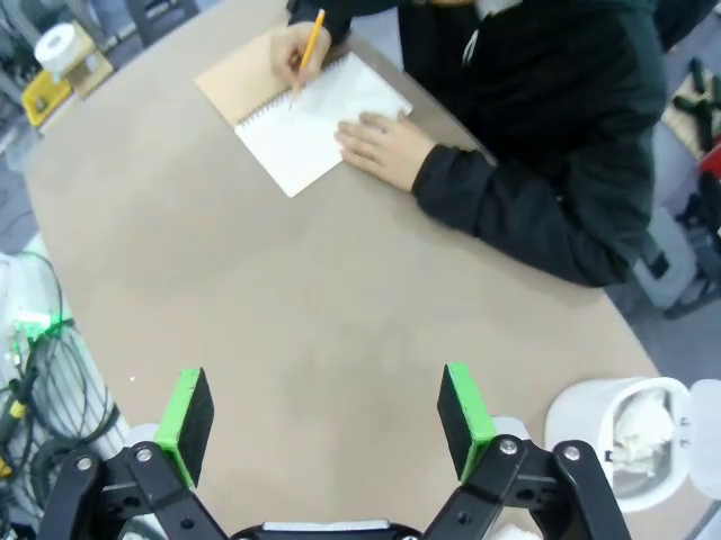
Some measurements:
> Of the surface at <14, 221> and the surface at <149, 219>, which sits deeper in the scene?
surface at <14, 221>
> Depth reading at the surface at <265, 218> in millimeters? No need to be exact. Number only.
503
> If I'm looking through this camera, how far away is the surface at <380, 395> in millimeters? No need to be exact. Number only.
453
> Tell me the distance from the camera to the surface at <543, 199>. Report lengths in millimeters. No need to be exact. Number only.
432
